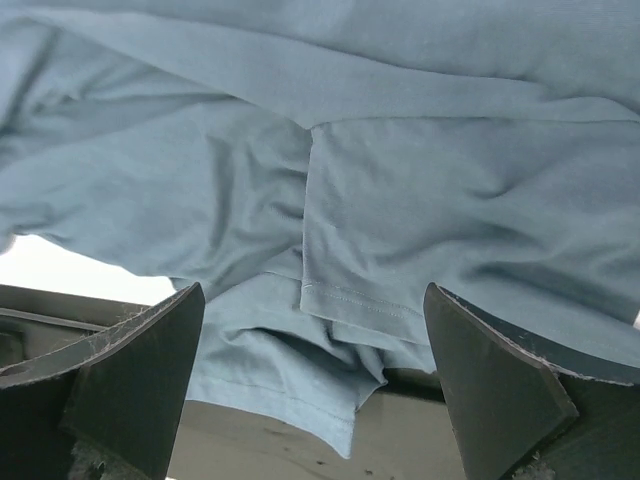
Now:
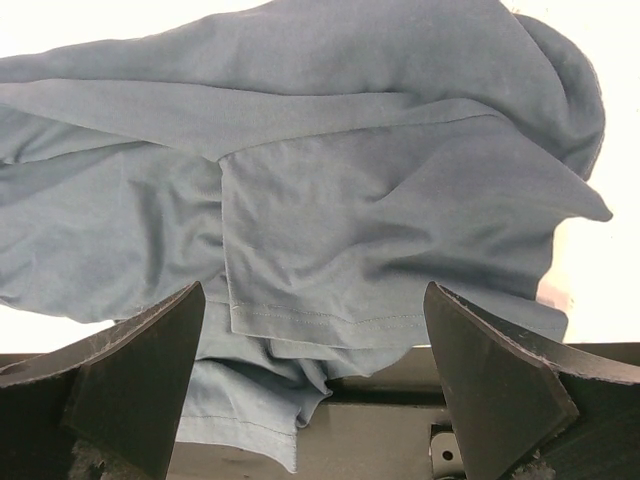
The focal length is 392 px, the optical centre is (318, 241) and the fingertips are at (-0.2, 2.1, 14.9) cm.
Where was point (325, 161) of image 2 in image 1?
[436, 147]
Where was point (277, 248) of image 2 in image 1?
[360, 231]
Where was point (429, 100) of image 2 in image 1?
[564, 95]
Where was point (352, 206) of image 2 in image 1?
[454, 199]
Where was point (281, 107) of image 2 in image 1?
[395, 80]
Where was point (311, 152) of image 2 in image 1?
[422, 135]
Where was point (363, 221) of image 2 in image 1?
[463, 217]
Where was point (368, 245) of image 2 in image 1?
[468, 243]
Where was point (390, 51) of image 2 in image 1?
[537, 34]
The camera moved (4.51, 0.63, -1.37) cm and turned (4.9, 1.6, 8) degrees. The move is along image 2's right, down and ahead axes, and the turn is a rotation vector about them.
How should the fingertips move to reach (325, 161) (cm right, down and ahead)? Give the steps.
Match in image 1: (436, 147)
Lens distortion: small
Corrected for the turn = (436, 147) rotated by (-4.9, -1.6, -8) degrees = (411, 168)
Shift in x = 411 - 325 = 86 px
Pixels from centre = 411 - 318 = 93 px
Depth = (focal length · move right - pixels from centre · move ahead) / shift = (392 · 4.51 - 93 · (-1.37)) / 86 = (1767.92 - (-127.41)) / 86 = 1895.33 / 86 = 22.0 cm
Right of the camera = (x - centre x) · depth / focal length = (325 - 318) · 22.0 / 392 = 0.4 cm
Down from the camera = (y - centre y) · depth / focal length = (161 - 241) · 22.0 / 392 = -4.5 cm
From the fingertips = (right, down, depth) - fingertips = (0.4, -4.5, 22.0) - (-0.2, 2.1, 14.9) = (0.6, -6.6, 7.1) cm
Between the fingers? no
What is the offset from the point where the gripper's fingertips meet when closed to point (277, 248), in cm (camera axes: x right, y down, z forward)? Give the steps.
Match in image 1: (360, 231)
Lens distortion: small
Corrected for the turn = (360, 231) rotated by (-4.9, -1.6, -8) degrees = (350, 259)
Shift in x = 350 - 277 = 73 px
Pixels from centre = 350 - 318 = 32 px
Depth = (focal length · move right - pixels from centre · move ahead) / shift = (392 · 4.51 - 32 · (-1.37)) / 73 = (1767.92 - (-43.84)) / 73 = 1811.76 / 73 = 24.8 cm
Right of the camera = (x - centre x) · depth / focal length = (277 - 318) · 24.8 / 392 = -2.6 cm
Down from the camera = (y - centre y) · depth / focal length = (248 - 241) · 24.8 / 392 = 0.4 cm
From the fingertips = (right, down, depth) - fingertips = (-2.6, 0.4, 24.8) - (-0.2, 2.1, 14.9) = (-2.4, -1.7, 9.9) cm
Between the fingers? no
